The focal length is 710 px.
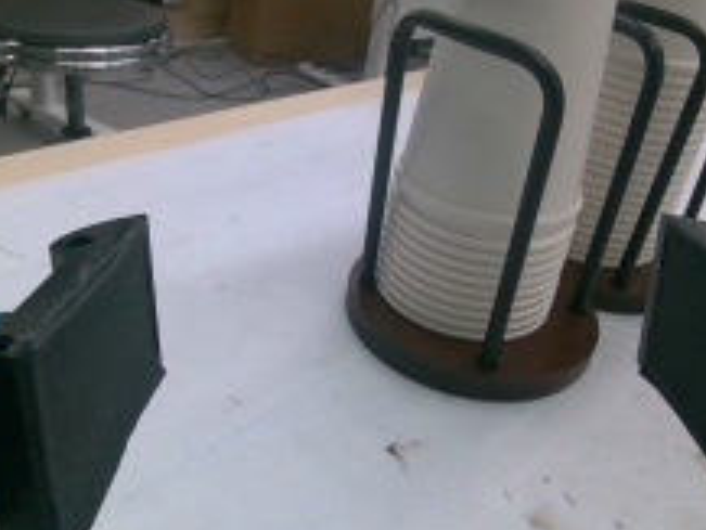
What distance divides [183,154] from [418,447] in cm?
25.1

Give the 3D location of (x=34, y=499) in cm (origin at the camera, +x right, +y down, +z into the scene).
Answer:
(-3.2, 2.4, 7.0)

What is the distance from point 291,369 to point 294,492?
5.8cm

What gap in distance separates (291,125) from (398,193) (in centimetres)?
22.5

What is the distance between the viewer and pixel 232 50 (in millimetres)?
2855

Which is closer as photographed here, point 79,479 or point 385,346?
point 79,479

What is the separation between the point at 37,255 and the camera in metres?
0.308

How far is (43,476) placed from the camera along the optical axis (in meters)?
0.070

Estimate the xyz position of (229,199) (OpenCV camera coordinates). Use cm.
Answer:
(-6.6, -3.5, 37.7)

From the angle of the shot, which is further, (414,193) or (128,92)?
(128,92)

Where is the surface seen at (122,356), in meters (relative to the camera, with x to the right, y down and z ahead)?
(-0.029, 0.012, 0.090)

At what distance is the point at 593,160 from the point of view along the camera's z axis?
1.045 ft

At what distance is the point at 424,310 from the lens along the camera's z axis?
0.277 metres

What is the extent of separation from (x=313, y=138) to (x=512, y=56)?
0.893ft

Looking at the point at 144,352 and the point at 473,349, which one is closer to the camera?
the point at 144,352

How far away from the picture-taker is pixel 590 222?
331mm

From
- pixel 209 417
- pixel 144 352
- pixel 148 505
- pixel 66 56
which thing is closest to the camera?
pixel 144 352

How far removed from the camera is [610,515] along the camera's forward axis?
0.750ft

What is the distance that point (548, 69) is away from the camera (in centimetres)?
20.3

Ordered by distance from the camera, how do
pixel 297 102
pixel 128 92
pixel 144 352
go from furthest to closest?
1. pixel 128 92
2. pixel 297 102
3. pixel 144 352

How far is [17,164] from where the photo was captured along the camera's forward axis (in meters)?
0.379

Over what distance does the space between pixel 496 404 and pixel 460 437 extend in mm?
25

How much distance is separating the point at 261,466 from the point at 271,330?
72 millimetres
